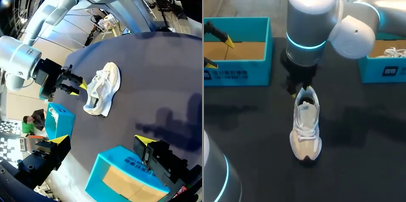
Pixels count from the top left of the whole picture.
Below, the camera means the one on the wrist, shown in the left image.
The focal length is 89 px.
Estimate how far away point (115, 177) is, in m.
0.342
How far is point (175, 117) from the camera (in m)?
0.242
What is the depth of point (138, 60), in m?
0.379
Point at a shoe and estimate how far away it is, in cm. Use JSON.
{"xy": [103, 88], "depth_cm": 38.3}
